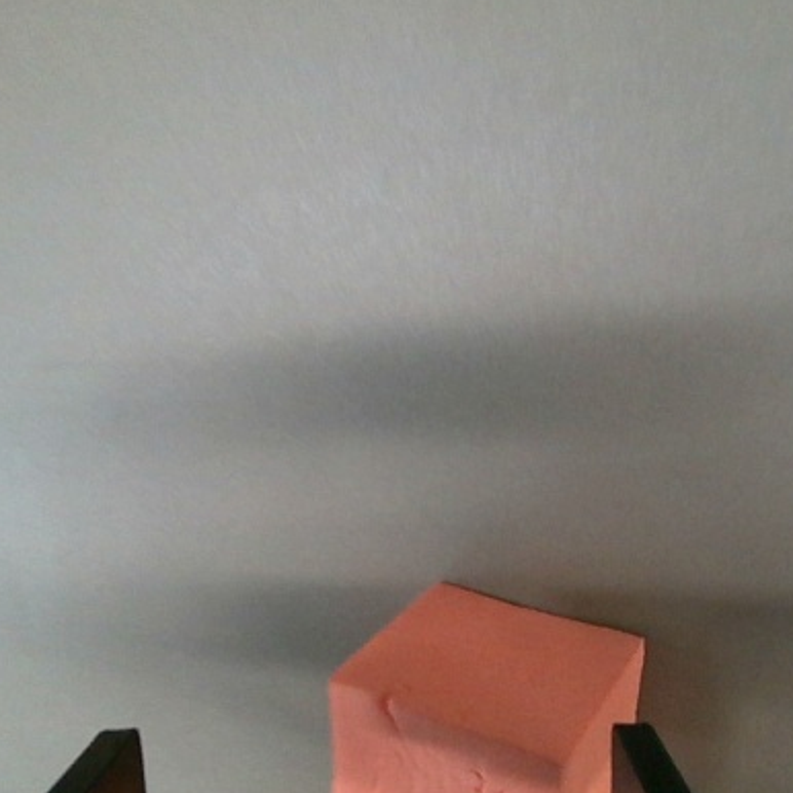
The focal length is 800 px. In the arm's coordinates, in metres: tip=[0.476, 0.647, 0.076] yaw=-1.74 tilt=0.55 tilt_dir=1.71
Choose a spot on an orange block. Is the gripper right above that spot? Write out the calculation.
Orange block: at (479, 771)
Spot straight below the gripper: (393, 731)
Gap right in the picture ≈ 0.021 m
Gap up in the picture ≈ -0.003 m
Picture right, in the arm's axes = (cos(yaw), sin(yaw)) = (cos(-1.74), sin(-1.74)) = (-0.168, -0.986)
Picture up, in the arm's axes = (-sin(yaw), cos(yaw)) = (0.986, -0.168)
Move = gap right · picture right + gap up · picture up = 0.021 · (-0.168, -0.986) + (-0.003) · (0.986, -0.168) = (-0.006, -0.020) m
Goal = tip + move = (0.476, 0.647) + (-0.006, -0.020) = (0.470, 0.627) m
Distance to move = √((-0.006)² + (-0.020)²) = 0.021 m
Lined up (within 0.02 m)? 0.021 ≥ 0.02, so no
